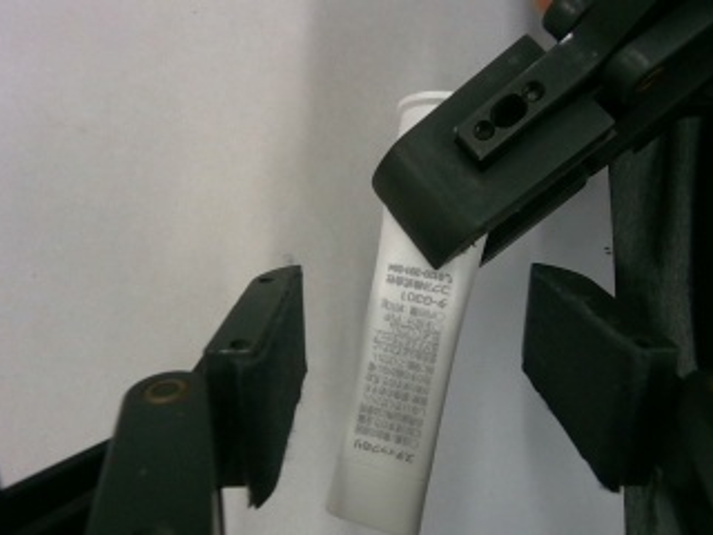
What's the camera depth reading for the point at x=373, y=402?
96 millimetres
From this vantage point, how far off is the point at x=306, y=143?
172 millimetres
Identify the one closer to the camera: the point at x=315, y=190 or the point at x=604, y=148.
The point at x=604, y=148
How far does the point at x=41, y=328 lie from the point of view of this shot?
158 millimetres
